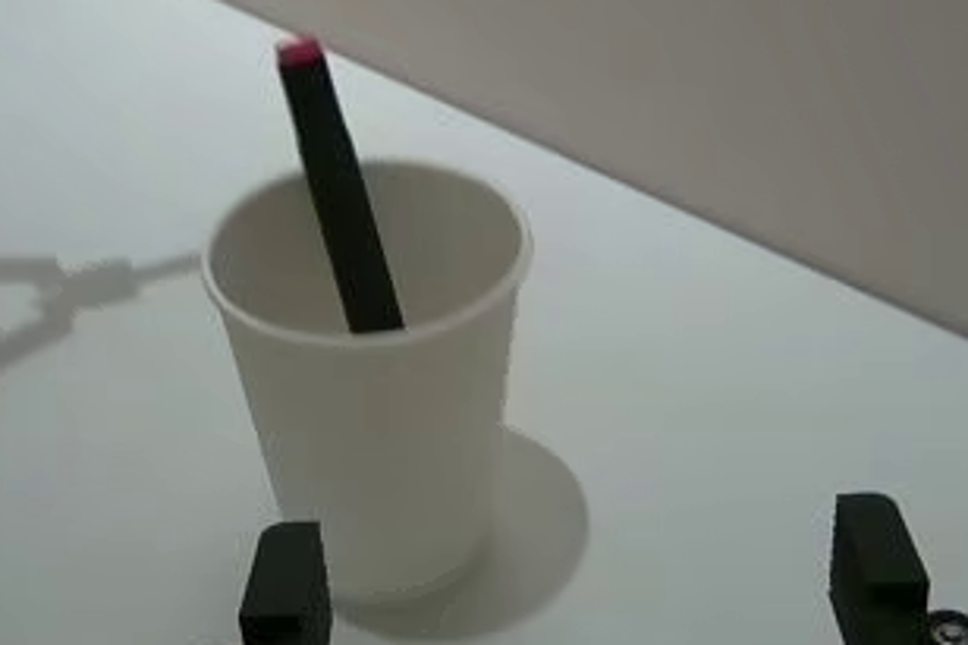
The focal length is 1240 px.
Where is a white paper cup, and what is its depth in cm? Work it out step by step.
Position in the image: (381, 423)
Opposite edges: (253, 419), (510, 333)
Size in pixels = √((510 - 253)² + (419 - 333)²) = 271 px
Physical size ≈ 7.5 cm
Depth = focal length · physical size / size in pixels = 1240 · 7.5 / 271 = 34.3 cm
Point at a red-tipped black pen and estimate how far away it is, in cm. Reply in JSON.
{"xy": [325, 146], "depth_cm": 35.9}
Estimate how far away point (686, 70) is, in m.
0.538
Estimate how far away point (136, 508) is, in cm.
41.9
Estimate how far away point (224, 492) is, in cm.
42.5
